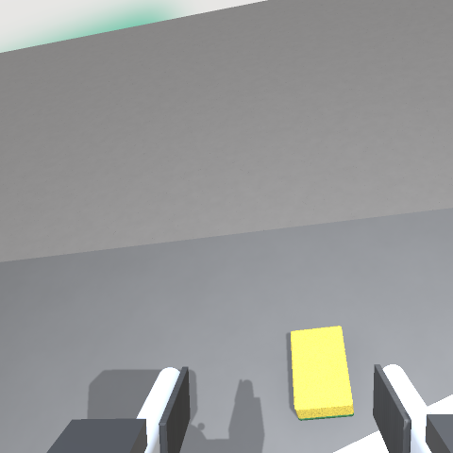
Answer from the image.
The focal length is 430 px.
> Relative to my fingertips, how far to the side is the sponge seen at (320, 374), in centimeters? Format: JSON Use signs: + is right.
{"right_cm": 6.1}
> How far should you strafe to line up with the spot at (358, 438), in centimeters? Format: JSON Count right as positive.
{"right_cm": 10.3}
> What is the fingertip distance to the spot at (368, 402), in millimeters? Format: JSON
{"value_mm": 434}
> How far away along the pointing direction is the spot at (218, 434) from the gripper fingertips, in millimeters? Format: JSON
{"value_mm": 359}
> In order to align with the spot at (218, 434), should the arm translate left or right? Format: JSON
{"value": "left"}
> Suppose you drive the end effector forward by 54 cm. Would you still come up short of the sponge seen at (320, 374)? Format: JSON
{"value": false}
